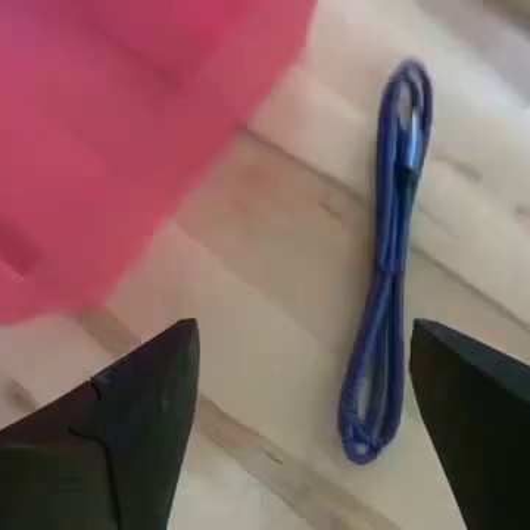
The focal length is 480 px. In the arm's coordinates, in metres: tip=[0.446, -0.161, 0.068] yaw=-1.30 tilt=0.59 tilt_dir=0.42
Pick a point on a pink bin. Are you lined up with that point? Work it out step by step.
Pink bin: at (21, 122)
Where the gripper would land: (313, 356)
Offset right in the picture ≈ -0.124 m
Offset up in the picture ≈ 0.099 m
Picture right, in the arm's axes = (cos(yaw), sin(yaw)) = (cos(-1.30), sin(-1.30)) = (0.267, -0.964)
Picture up, in the arm's axes = (-sin(yaw), cos(yaw)) = (0.964, 0.267)
Move = offset right × picture right + offset up × picture up = -0.124 × (0.267, -0.964) + 0.099 × (0.964, 0.267) = (0.062, 0.146) m
Goal = tip + move = (0.446, -0.161) + (0.062, 0.146) = (0.508, -0.015) m
Length of the move = √(0.062² + 0.146²) = 0.159 m
Lined up (within 0.02 m)? 0.159 ≥ 0.02, so no
